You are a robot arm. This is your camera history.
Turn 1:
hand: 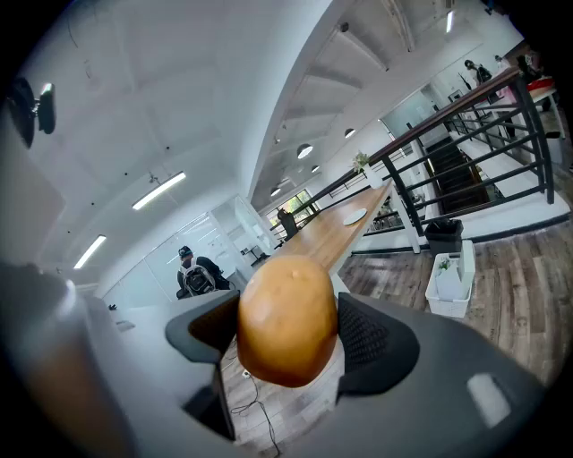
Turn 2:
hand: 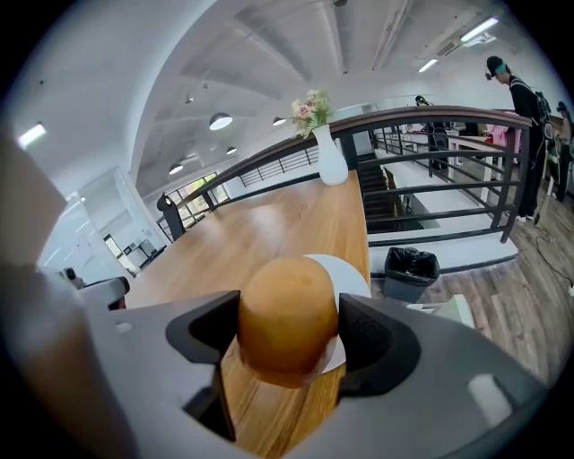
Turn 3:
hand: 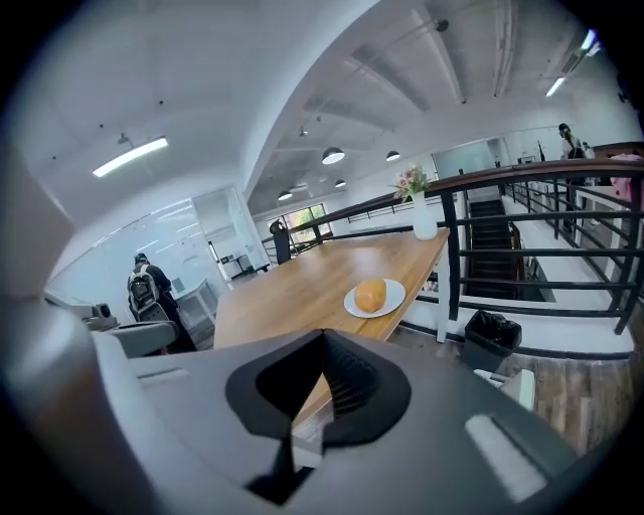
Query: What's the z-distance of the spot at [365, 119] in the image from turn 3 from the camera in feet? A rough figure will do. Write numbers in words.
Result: eleven feet
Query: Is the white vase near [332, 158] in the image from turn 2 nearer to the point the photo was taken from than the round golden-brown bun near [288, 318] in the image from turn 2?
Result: nope
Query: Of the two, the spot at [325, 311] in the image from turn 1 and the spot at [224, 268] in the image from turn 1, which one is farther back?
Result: the spot at [224, 268] in the image from turn 1
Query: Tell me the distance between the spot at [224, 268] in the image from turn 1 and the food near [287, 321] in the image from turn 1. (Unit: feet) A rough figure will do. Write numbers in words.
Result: thirteen feet
